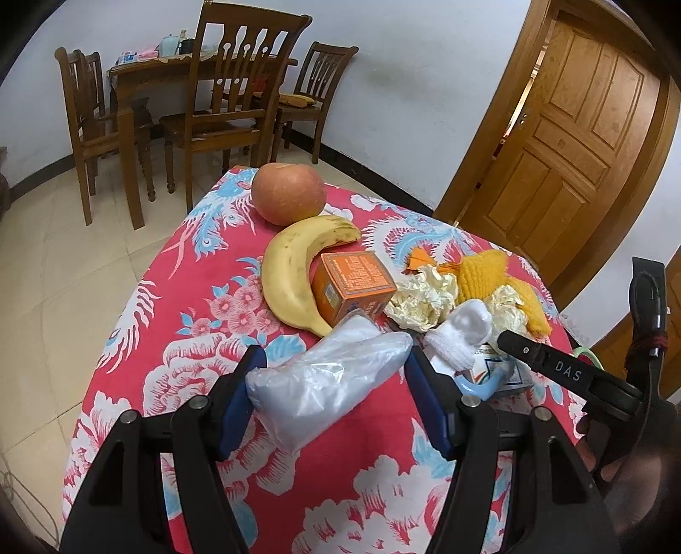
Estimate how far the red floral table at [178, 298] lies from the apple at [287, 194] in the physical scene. about 13 centimetres
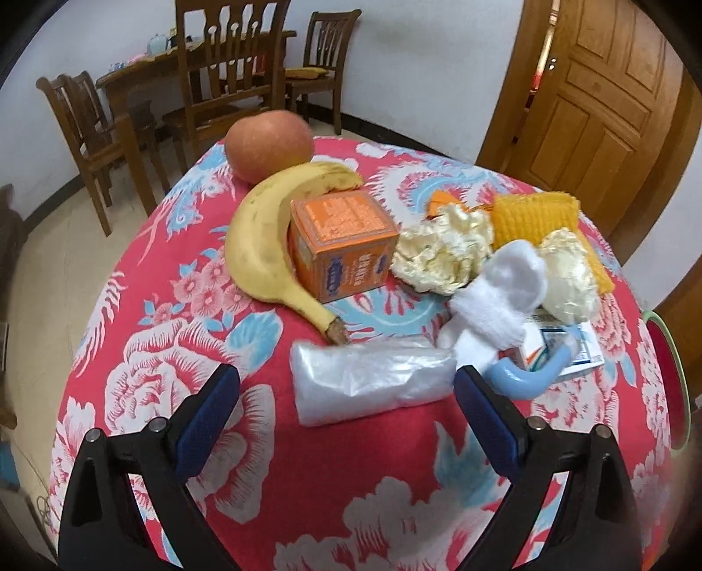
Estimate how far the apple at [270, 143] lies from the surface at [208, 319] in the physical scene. about 13 centimetres
